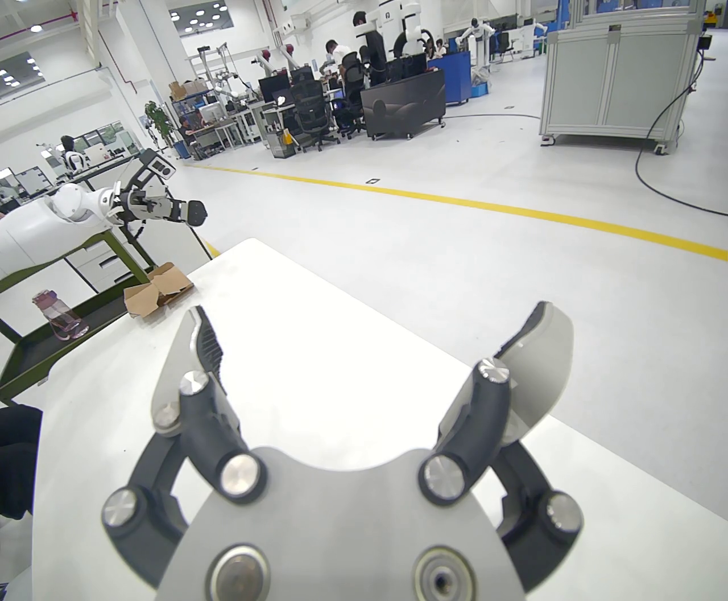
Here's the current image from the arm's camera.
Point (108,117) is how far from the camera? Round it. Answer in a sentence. The image puts point (108,117) at a depth of 347 cm.
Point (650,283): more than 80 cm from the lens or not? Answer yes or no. yes
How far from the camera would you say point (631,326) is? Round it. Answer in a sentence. In camera coordinates, point (631,326) has a depth of 95 cm.
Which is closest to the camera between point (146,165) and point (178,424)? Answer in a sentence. Comparing point (146,165) and point (178,424), the smaller distance from the camera belongs to point (178,424).
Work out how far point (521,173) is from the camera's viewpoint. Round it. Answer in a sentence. Point (521,173) appears at a camera distance of 208 cm.
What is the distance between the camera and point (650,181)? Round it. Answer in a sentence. Point (650,181) lies at roughly 164 cm from the camera.
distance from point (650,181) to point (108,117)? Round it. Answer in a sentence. The vector from point (650,181) to point (108,117) has a length of 595 cm.
